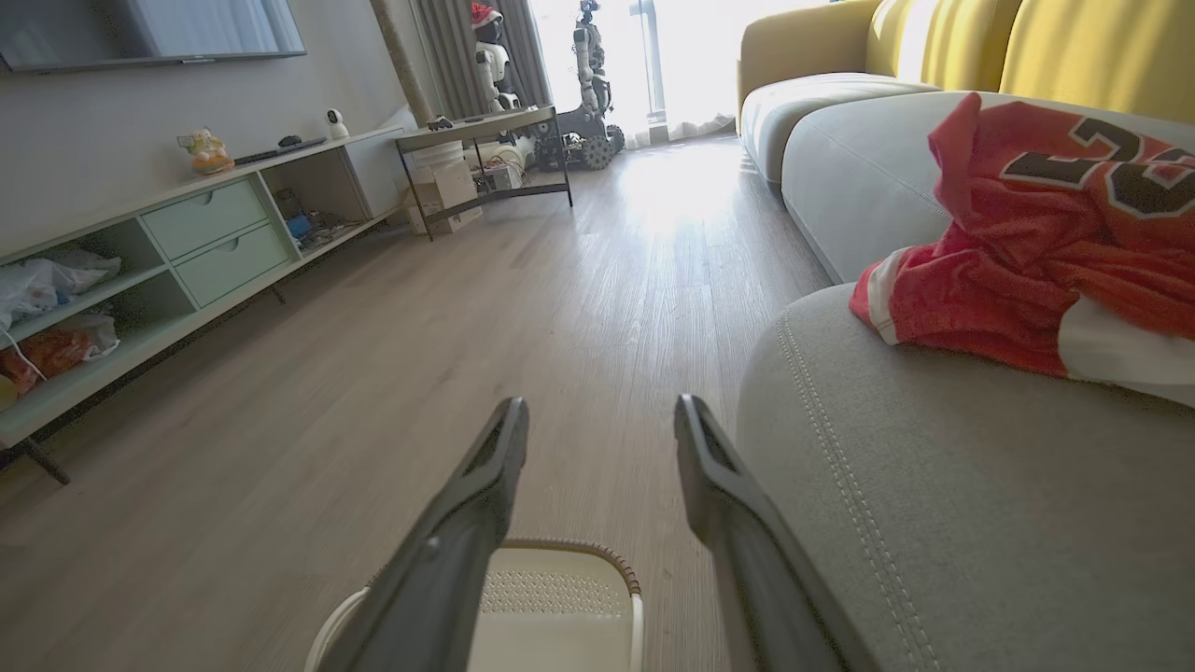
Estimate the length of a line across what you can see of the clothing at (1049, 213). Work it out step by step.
Real span: about 14.4 cm
Edge pixels: (1019, 366), (1070, 113)
Span in pixels = sqrt((1070 - 1019)^2 + (366 - 113)^2) = 258 px
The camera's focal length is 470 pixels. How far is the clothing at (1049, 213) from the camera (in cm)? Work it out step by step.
Distance = focal length * real span / span in pixels = 470 * 14.4 / 258 = 26.2 cm
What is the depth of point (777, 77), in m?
2.57
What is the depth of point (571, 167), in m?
3.49
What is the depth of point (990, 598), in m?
0.20
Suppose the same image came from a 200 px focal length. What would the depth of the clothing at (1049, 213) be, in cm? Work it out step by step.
Distance = focal length * real span / span in pixels = 200 * 14.4 / 258 = 11.2 cm
